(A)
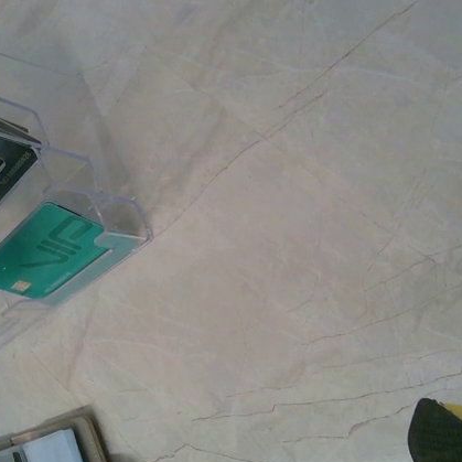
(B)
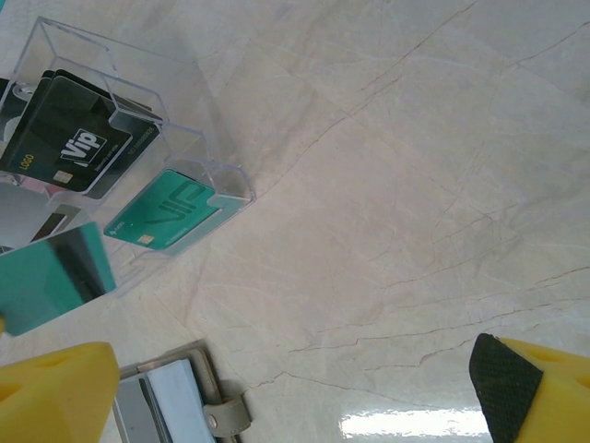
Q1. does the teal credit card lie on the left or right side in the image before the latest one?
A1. left

